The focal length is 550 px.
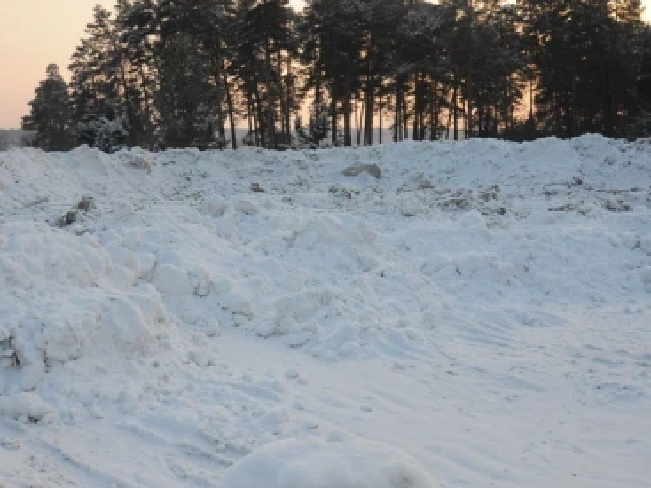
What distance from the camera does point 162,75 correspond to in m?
29.8

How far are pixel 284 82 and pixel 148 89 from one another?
950 cm

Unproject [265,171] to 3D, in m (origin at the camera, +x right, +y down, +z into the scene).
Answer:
(-2.73, -3.23, 24.37)

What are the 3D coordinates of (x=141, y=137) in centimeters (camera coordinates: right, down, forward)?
(-1278, -734, 3724)

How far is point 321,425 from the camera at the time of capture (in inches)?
246

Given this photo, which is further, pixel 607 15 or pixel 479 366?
pixel 607 15

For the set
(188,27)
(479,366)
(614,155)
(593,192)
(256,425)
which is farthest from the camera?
(188,27)

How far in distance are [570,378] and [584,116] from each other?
125ft

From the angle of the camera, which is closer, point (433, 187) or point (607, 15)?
point (433, 187)

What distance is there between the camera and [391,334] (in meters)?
9.22

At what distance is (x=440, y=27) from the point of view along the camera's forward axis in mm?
32834

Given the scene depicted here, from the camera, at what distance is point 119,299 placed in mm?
7613

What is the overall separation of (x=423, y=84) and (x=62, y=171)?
25028 millimetres

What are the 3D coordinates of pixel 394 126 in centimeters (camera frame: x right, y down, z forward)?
(447, -771, 3693)

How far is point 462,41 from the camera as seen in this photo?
32946 mm

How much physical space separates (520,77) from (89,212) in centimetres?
3717

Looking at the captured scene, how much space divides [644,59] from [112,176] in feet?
119

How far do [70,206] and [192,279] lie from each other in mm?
6165

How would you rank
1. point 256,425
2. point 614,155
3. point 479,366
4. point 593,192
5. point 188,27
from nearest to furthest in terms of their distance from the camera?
point 256,425 < point 479,366 < point 593,192 < point 614,155 < point 188,27

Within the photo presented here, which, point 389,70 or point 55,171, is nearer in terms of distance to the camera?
point 55,171

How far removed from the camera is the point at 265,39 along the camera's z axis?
31.3 m

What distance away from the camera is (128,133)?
3522cm

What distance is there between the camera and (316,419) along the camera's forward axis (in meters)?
6.40
